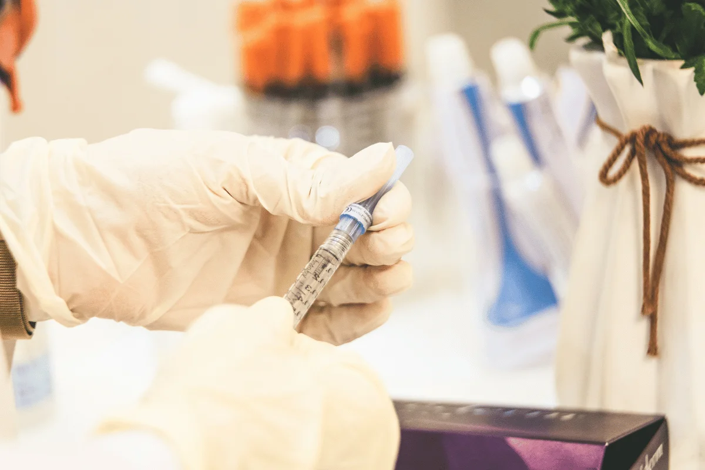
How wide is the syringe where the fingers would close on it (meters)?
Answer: 0.010 m
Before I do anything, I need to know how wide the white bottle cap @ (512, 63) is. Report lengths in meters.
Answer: 0.021 m
